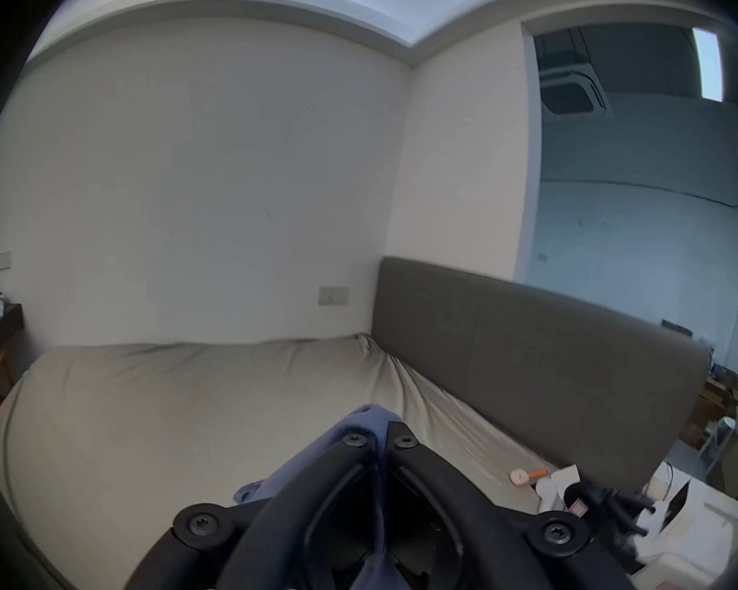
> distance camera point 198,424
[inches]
22.8
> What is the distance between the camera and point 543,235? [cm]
434.4
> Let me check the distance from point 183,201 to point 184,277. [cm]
35.4
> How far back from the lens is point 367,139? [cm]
126.5
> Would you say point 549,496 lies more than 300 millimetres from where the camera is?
yes
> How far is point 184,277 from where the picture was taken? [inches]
39.1
